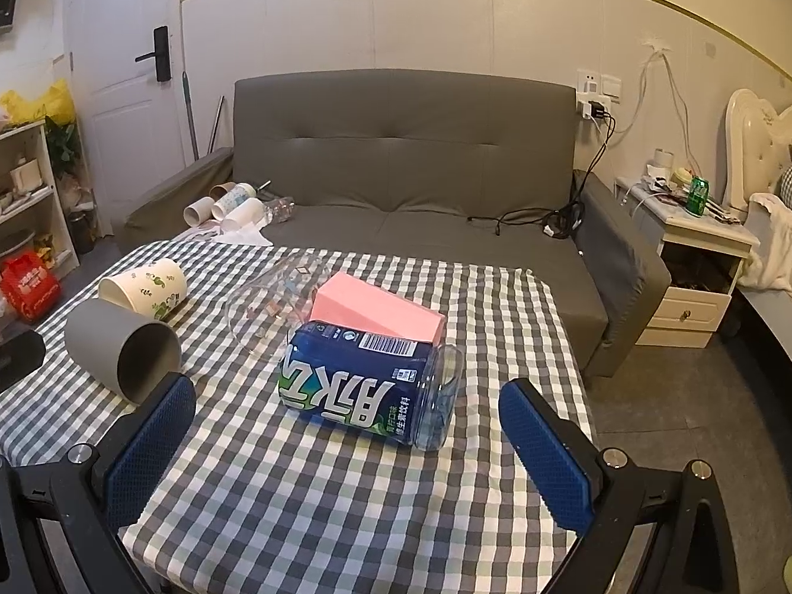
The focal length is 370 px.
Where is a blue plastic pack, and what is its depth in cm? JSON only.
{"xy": [393, 388], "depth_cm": 19.8}
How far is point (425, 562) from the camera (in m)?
0.15
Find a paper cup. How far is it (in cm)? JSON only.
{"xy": [153, 289], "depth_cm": 31.9}
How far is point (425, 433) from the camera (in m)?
0.20
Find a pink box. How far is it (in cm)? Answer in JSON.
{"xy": [350, 302], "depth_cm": 27.8}
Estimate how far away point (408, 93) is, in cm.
101.6
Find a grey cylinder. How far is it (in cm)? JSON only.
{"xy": [110, 332], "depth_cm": 23.0}
